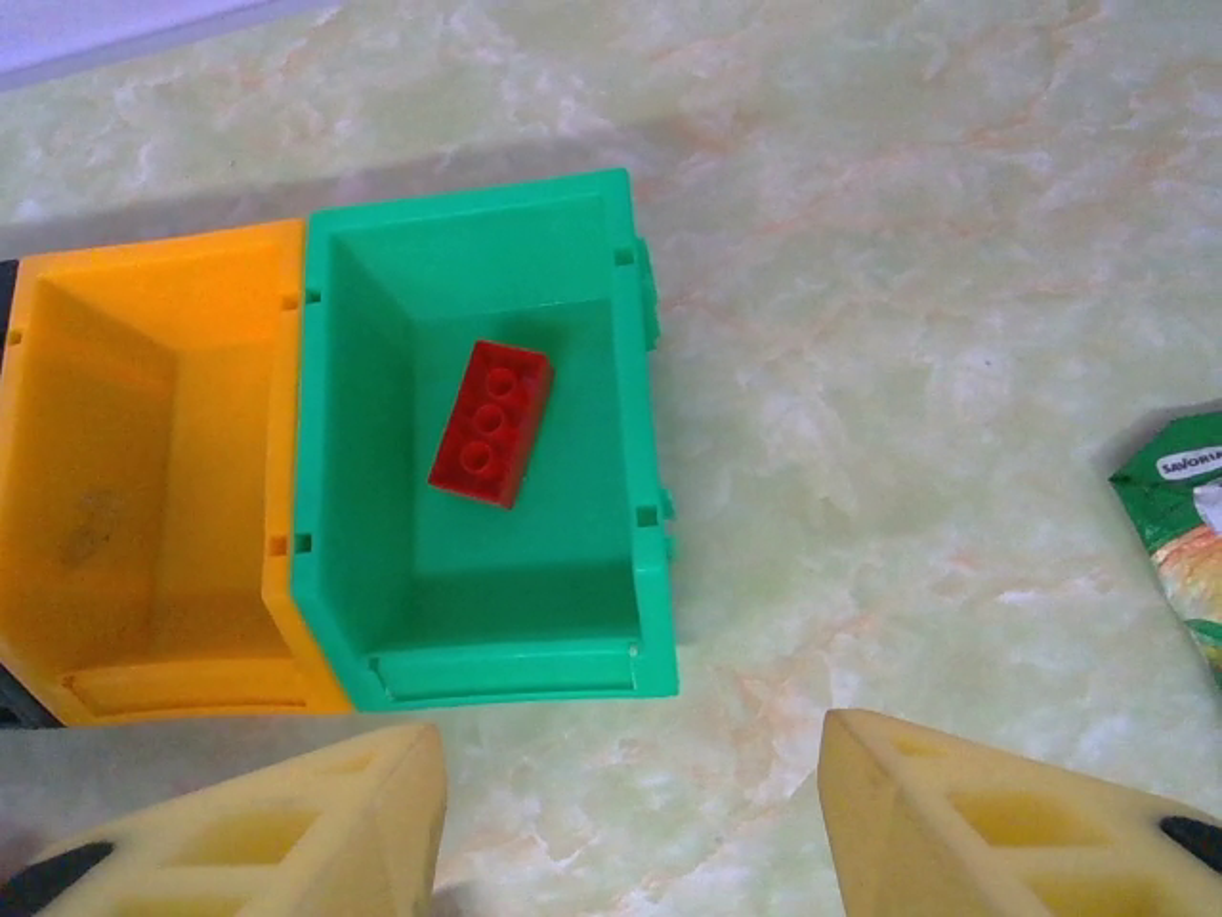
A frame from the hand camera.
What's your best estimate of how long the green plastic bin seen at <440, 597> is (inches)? 7.2
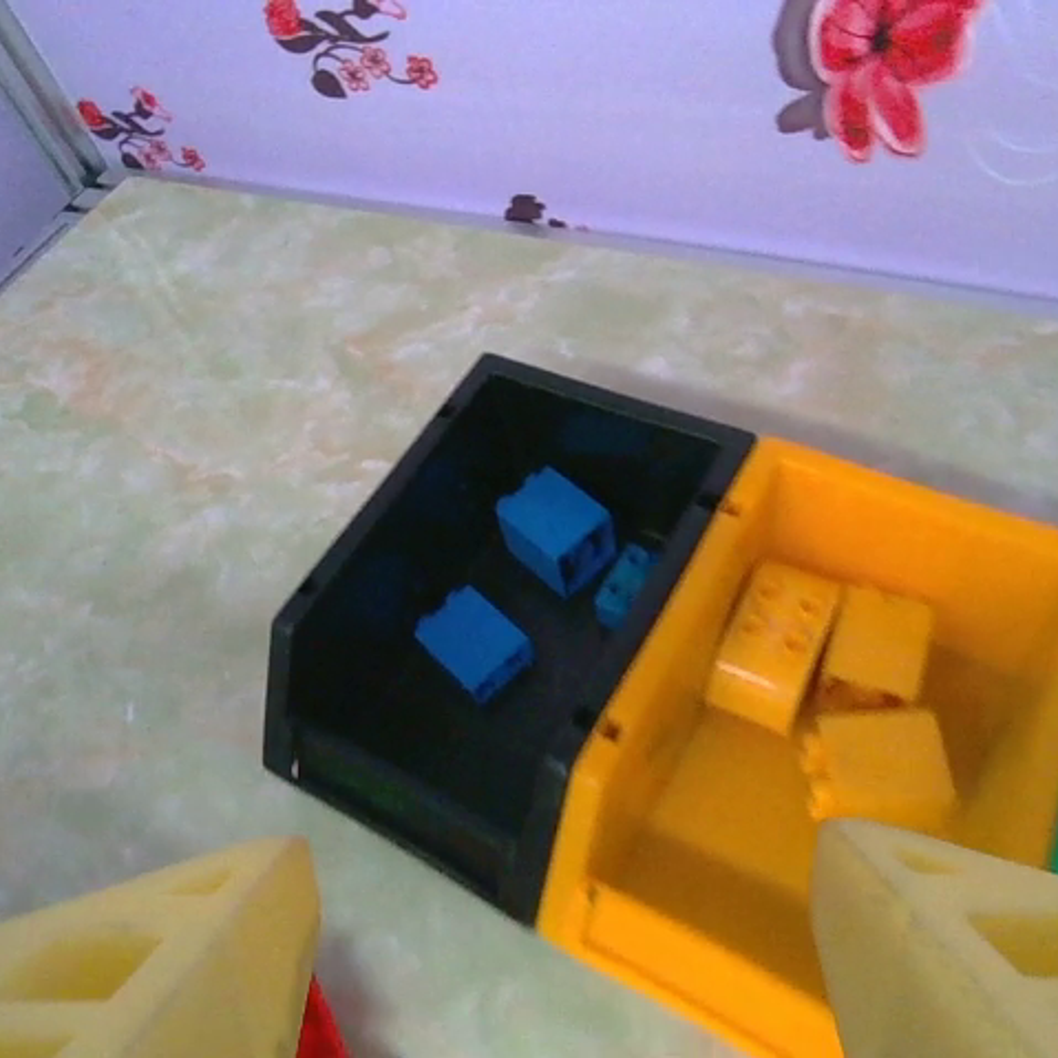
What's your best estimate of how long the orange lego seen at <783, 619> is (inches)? 2.3
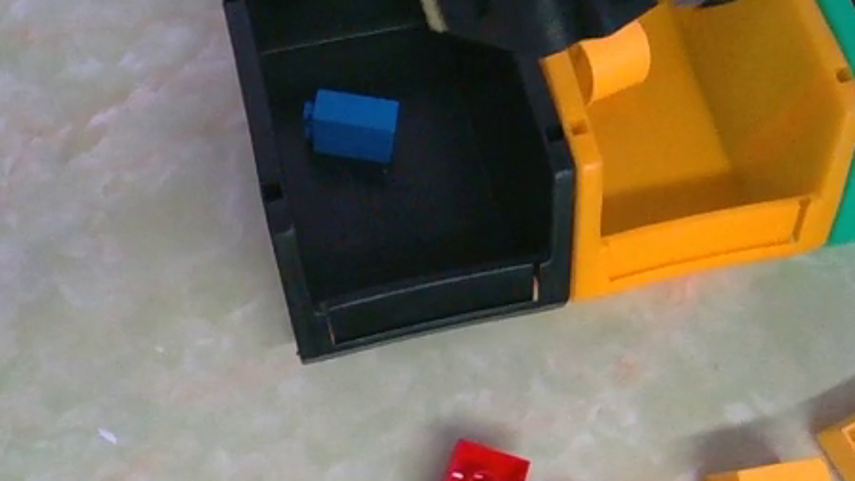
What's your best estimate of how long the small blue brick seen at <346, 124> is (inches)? 1.7
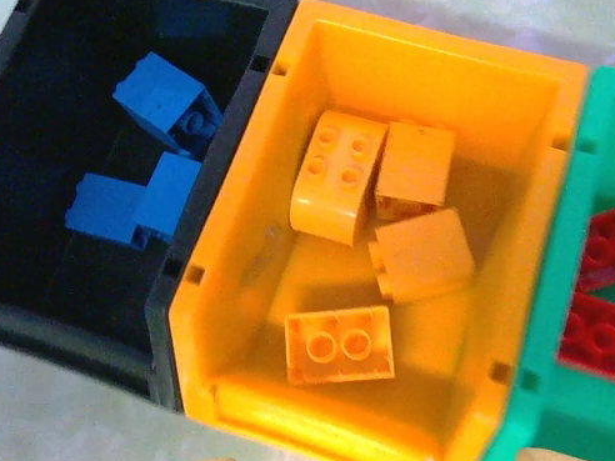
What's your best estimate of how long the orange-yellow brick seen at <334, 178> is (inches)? 2.3
